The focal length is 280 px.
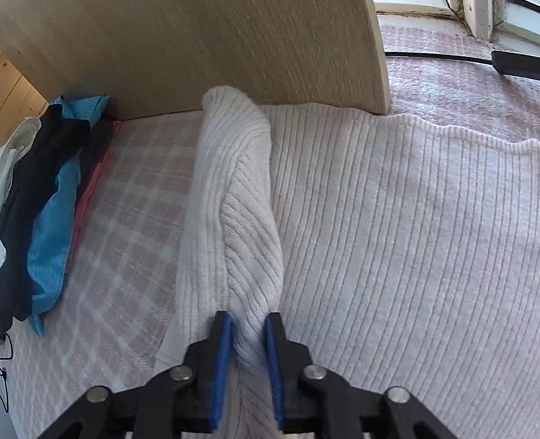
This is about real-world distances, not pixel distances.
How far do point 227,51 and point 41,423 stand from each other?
457mm

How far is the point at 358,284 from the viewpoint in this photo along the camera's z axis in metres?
0.12

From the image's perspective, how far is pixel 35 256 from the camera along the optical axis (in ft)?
0.67

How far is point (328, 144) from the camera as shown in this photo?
15.1 centimetres

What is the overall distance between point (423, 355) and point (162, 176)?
8.52 inches

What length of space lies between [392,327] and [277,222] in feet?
0.26

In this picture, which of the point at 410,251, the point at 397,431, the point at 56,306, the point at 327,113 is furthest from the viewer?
the point at 56,306

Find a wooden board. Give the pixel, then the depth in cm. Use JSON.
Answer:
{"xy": [175, 24], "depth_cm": 13.7}

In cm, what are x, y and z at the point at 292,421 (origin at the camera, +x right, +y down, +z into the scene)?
(0.8, 5.6, 6.2)

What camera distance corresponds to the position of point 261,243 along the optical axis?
13.1cm

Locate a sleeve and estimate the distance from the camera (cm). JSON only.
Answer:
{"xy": [238, 200], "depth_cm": 13.6}

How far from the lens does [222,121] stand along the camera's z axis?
0.16 meters

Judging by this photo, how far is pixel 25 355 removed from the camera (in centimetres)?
25.2

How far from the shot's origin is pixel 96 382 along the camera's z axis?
0.17 meters

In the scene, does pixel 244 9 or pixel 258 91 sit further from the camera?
pixel 258 91

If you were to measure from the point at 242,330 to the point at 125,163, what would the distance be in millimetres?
224

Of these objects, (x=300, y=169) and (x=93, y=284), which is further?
(x=93, y=284)

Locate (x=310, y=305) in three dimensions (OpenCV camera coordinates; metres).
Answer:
(0.019, 0.040, 0.123)

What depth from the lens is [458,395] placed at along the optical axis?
80 millimetres
